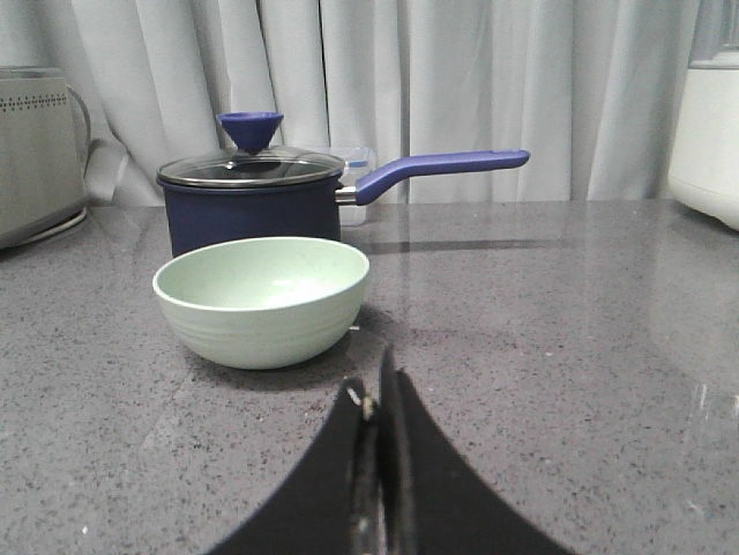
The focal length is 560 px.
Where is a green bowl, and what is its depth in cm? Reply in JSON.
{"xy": [289, 278], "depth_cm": 41.8}
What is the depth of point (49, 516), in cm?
23.8
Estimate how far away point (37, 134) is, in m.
0.609
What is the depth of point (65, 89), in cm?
65.3
